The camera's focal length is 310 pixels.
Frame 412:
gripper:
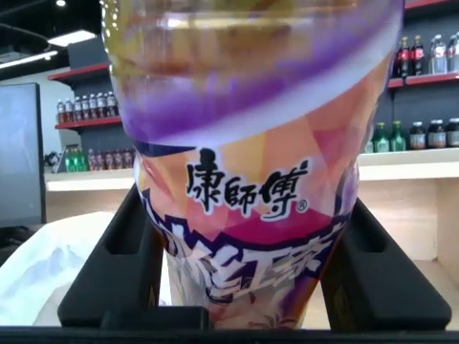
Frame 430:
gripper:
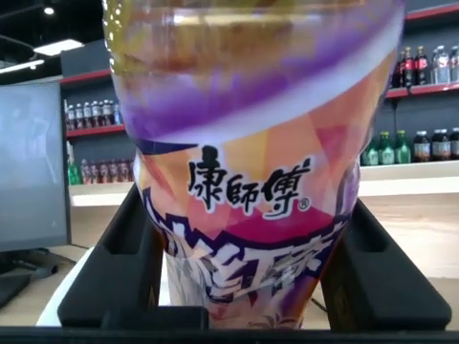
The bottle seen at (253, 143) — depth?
About 0.063 metres

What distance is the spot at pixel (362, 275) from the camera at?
About 0.077 metres

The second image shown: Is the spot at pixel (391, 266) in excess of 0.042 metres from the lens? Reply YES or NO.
YES

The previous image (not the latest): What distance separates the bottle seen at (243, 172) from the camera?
About 0.066 metres

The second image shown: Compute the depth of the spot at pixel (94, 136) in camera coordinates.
About 2.006 metres

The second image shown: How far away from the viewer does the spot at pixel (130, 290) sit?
About 0.071 metres

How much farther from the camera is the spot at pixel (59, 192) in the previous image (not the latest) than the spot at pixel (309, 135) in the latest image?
0.585 metres

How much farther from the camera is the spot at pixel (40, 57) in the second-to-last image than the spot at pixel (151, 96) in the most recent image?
3.940 metres

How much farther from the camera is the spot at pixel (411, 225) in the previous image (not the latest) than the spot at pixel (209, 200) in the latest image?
0.438 metres

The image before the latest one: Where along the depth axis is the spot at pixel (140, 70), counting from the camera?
About 0.060 metres

